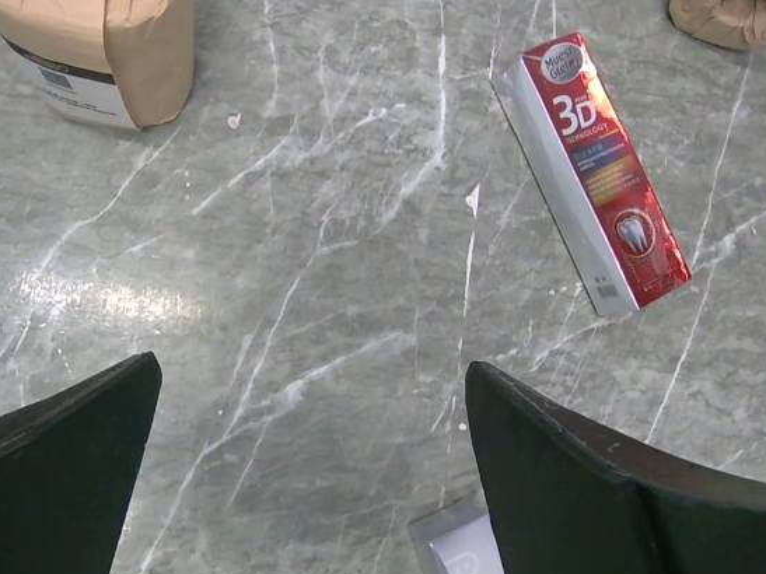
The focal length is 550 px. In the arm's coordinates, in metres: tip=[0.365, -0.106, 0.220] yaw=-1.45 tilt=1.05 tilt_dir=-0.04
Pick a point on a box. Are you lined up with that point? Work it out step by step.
Box: at (600, 193)
Spot straight below the gripper: (235, 378)
Offset right in the image: about 0.241 m
Offset up in the image: about 0.130 m
Image right, in the arm's axes = (cos(yaw), sin(yaw)) = (cos(-1.45), sin(-1.45)) = (0.121, -0.993)
Image up, in the arm's axes = (-sin(yaw), cos(yaw)) = (0.993, 0.121)
Move = offset right * image right + offset up * image up = 0.241 * (0.121, -0.993) + 0.130 * (0.993, 0.121) = (0.158, -0.224) m
New position = tip + move = (0.365, -0.106) + (0.158, -0.224) = (0.523, -0.330) m
Distance to move = sqrt(0.158^2 + (-0.224)^2) = 0.274 m
Lined up (within 0.02 m)? 0.274 >= 0.02, so no
